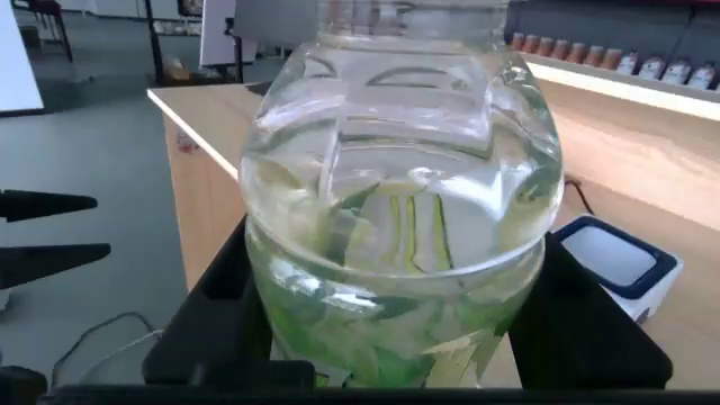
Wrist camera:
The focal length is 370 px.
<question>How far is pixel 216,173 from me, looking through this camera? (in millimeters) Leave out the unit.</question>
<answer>1001</answer>
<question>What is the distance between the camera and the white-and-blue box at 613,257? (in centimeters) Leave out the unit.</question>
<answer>33</answer>
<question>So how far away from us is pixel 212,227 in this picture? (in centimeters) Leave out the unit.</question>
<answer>109</answer>
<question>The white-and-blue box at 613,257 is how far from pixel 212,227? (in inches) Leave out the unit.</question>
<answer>39</answer>
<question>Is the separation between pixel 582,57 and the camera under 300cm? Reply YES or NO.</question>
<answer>YES.</answer>
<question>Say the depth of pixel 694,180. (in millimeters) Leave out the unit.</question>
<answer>540</answer>
